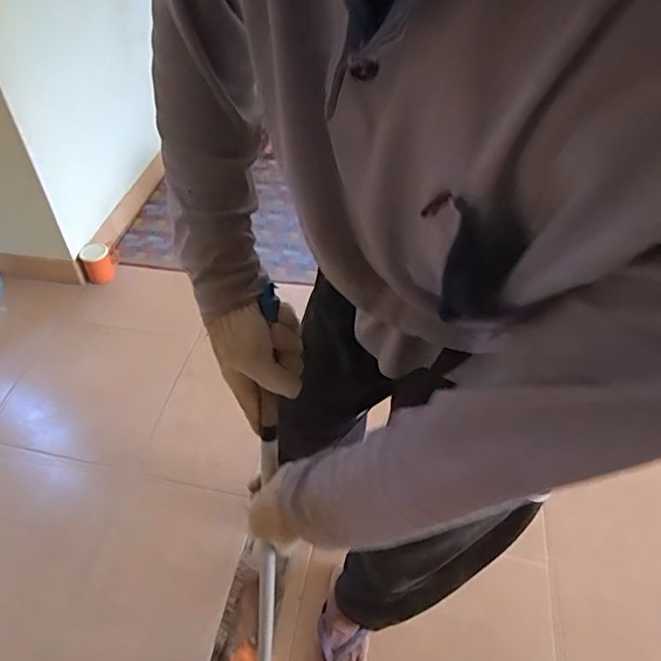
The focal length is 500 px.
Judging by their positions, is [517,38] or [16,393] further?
[16,393]

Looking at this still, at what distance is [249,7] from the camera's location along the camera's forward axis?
26.0cm

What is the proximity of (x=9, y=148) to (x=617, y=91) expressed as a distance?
2.054 m

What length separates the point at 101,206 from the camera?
180.2 cm

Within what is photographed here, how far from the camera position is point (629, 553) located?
44.88 inches

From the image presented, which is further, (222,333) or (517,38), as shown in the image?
(222,333)

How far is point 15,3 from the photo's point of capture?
1.384 m

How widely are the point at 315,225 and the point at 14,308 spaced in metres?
1.663

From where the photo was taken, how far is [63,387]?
4.721 ft

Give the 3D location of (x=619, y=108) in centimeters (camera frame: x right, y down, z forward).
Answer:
(7.6, -5.9, 16.2)

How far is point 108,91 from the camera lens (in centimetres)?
183.9

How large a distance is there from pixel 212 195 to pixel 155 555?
0.940 meters

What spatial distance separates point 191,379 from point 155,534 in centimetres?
49.9

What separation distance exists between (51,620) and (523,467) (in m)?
1.069

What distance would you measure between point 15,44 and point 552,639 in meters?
1.986

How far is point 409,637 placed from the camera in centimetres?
96.9

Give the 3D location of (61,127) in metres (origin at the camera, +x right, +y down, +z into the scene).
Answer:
(-0.886, -0.654, 1.589)

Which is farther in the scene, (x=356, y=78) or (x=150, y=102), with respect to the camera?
(x=150, y=102)

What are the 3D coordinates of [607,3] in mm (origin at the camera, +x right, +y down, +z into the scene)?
(68, -82, 153)

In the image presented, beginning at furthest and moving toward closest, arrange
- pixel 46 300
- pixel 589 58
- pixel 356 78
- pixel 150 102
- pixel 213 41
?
pixel 150 102 → pixel 46 300 → pixel 213 41 → pixel 356 78 → pixel 589 58

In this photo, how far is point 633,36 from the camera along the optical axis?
15.2cm

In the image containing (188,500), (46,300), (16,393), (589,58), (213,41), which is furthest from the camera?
(46,300)

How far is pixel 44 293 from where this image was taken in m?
1.678
